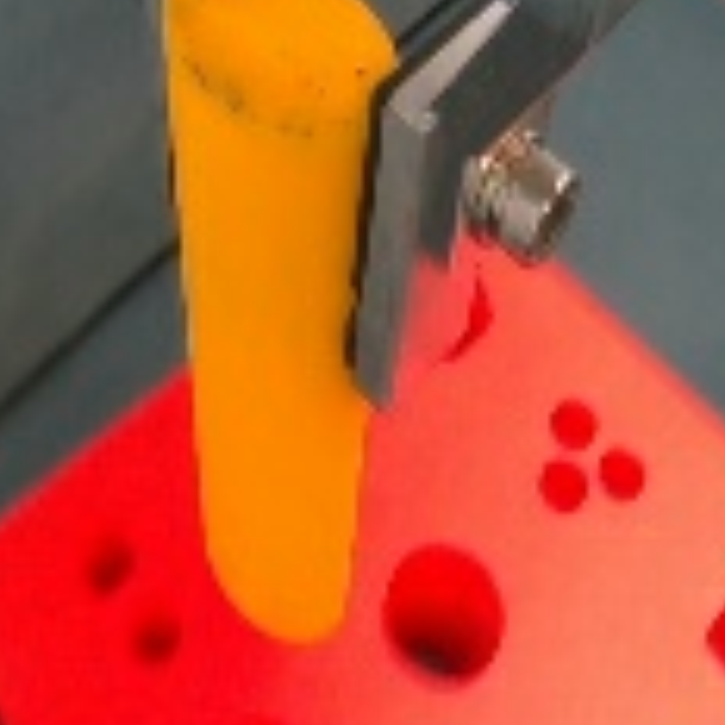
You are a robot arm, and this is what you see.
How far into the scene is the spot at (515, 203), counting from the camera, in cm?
The spot at (515, 203) sits about 11.5 cm away.

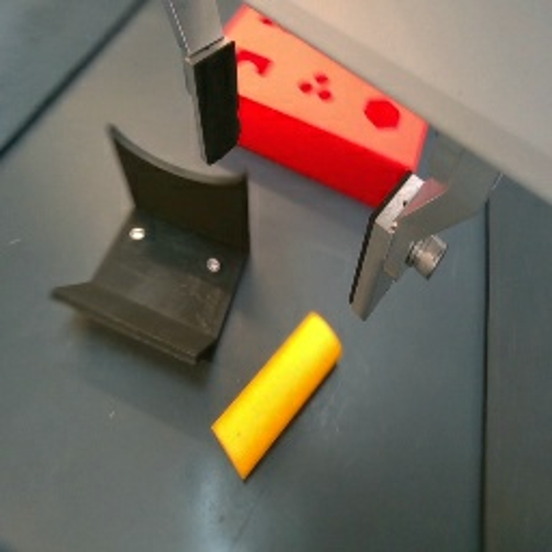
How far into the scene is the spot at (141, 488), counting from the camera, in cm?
The spot at (141, 488) sits about 22.7 cm away.

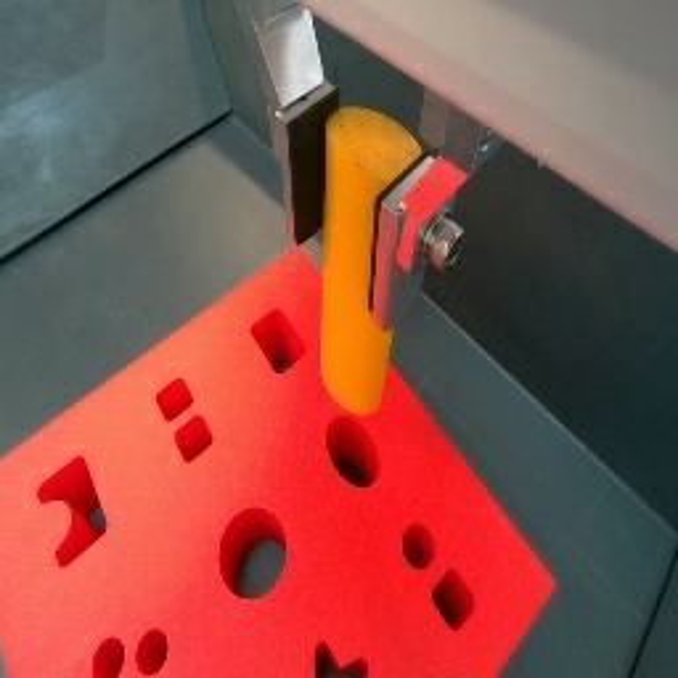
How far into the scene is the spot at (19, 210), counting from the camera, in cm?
The spot at (19, 210) sits about 36.4 cm away.

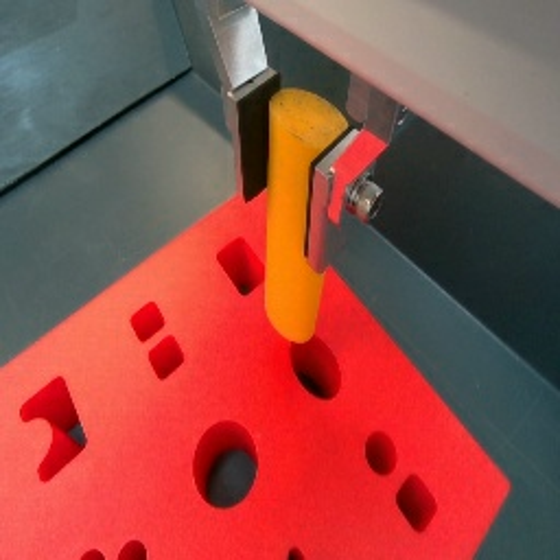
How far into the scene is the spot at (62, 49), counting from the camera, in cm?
The spot at (62, 49) sits about 35.9 cm away.

